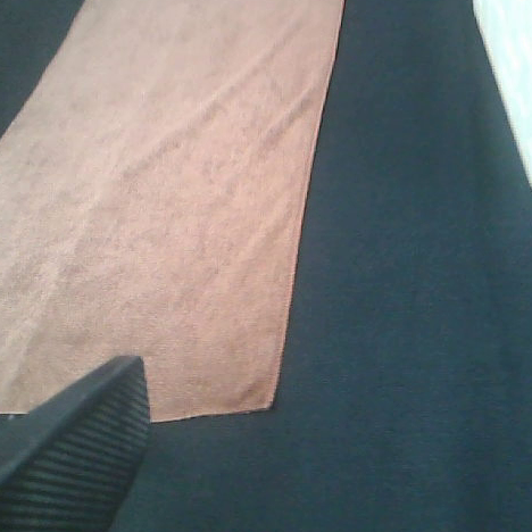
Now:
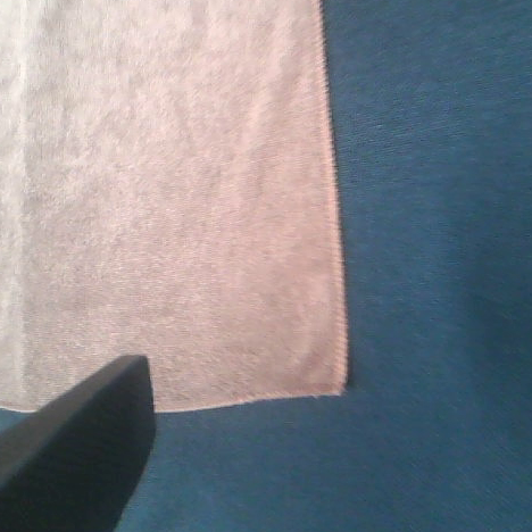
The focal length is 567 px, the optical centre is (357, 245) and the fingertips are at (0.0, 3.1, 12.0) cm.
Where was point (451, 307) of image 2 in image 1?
[352, 364]
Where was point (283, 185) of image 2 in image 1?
[259, 283]
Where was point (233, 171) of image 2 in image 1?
[227, 271]
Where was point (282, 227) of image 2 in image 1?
[251, 306]
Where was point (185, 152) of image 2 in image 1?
[197, 257]
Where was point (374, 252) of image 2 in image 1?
[308, 328]
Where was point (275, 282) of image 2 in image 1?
[237, 339]
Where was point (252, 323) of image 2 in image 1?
[212, 364]
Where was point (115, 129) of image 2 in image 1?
[151, 238]
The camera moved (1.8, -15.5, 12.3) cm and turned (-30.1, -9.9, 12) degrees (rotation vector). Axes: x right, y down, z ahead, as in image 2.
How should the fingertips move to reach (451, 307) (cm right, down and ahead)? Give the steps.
Same point in image 1: (352, 364)
Lens distortion: small
Corrected for the turn = (352, 364) rotated by (30.1, 9.9, -12) degrees = (447, 46)
Disparity in y = 46 − 307 = -261 px
Pixels from centre = 46 − 245 = -199 px
Depth = (focal length × move down − pixels from centre × move ahead) ÷ disparity = (567 × (-15.5) − (-199) × 12.3) ÷ (-261) = (-8788.5 − (-2447.7)) ÷ (-261) = -6340.8 ÷ (-261) = 24.3 cm
Right of the camera = (x − centre x) × depth ÷ focal length = (451 − 357) × 24.3 ÷ 567 = 4.0 cm
Down from the camera = (y − centre y) × depth ÷ focal length = (307 − 245) × 24.3 ÷ 567 = 2.7 cm
From the fingertips = (right, down, depth) − fingertips = (4.0, 2.7, 24.3) − (0.0, 3.1, 12.0) = (4.0, -0.4, 12.3) cm
Between the fingers? no
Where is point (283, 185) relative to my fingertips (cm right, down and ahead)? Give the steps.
Same point in image 1: (259, 283)
Lens distortion: small
Corrected for the turn = (259, 283) rotated by (30.1, 9.9, -12) degrees = (332, -20)
Disparity in y = -20 − 185 = -205 px
Pixels from centre = -20 − 245 = -265 px
Depth = (focal length × move down − pixels from centre × move ahead) ÷ disparity = (567 × (-15.5) − (-265) × 12.3) ÷ (-205) = (-8788.5 − (-3259.5)) ÷ (-205) = -5529 ÷ (-205) = 27.0 cm
Right of the camera = (x − centre x) × depth ÷ focal length = (283 − 357) × 27.0 ÷ 567 = -3.5 cm
Down from the camera = (y − centre y) × depth ÷ focal length = (185 − 245) × 27.0 ÷ 567 = -2.9 cm
From the fingertips = (right, down, depth) − fingertips = (-3.5, -2.9, 27.0) − (0.0, 3.1, 12.0) = (-3.5, -6.0, 15.0) cm
Between the fingers? no
